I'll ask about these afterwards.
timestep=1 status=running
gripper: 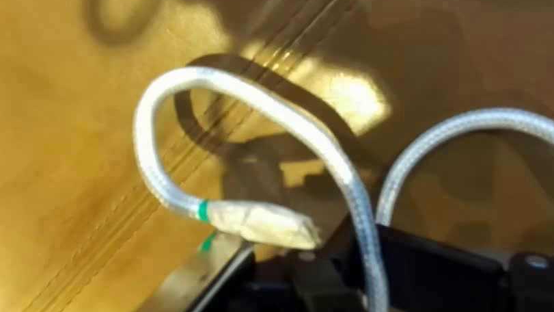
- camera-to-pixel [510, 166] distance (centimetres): 16.5
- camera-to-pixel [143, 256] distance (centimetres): 19.3
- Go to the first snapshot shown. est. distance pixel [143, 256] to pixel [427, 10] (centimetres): 13.5
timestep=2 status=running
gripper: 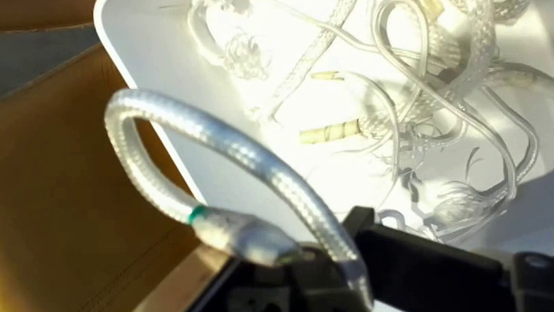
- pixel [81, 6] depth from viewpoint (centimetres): 45.4
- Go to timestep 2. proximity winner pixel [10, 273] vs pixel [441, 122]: pixel [10, 273]
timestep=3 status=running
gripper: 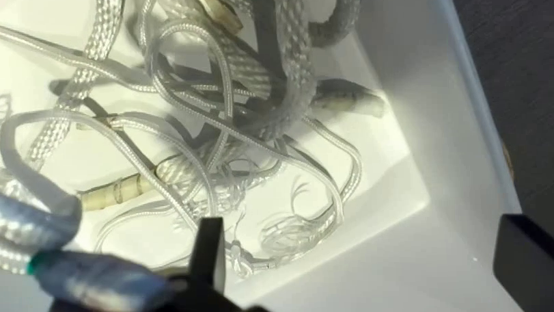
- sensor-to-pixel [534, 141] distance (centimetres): 146.8
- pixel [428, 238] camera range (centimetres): 41.5
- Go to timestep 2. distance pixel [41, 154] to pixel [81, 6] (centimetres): 14.2
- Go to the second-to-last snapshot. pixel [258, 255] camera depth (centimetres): 11.9
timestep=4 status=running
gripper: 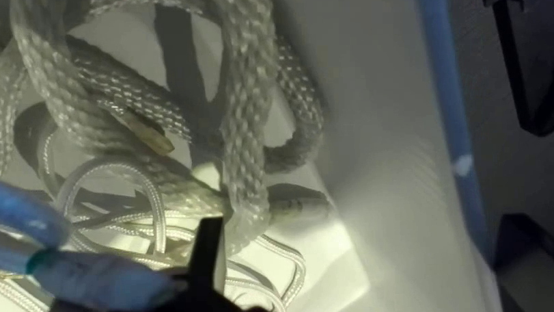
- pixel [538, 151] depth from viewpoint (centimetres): 180.0
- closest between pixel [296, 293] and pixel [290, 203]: pixel [290, 203]
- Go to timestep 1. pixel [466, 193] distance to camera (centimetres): 17.0
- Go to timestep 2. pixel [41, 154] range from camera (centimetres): 40.3
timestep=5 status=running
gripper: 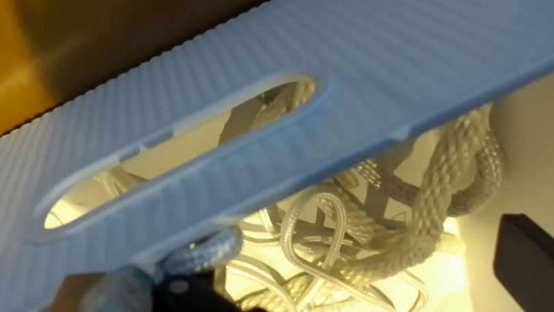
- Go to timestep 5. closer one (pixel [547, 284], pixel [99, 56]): pixel [547, 284]
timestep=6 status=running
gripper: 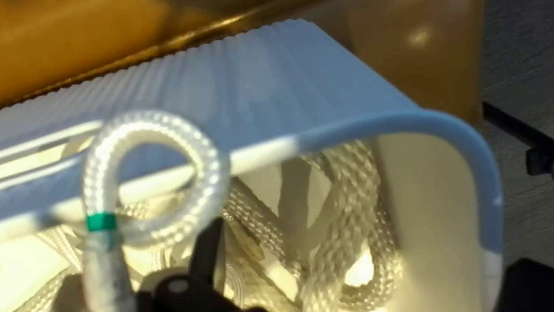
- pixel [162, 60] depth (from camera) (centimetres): 25.2
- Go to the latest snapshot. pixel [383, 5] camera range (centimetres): 25.8
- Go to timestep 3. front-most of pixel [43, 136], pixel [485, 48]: pixel [43, 136]
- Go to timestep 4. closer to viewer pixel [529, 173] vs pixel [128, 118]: pixel [128, 118]
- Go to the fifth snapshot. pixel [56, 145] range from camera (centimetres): 21.6
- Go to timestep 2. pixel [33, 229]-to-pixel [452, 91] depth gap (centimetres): 8.3
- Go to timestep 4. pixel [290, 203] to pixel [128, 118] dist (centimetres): 12.2
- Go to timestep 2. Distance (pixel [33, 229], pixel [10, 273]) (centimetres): 3.7
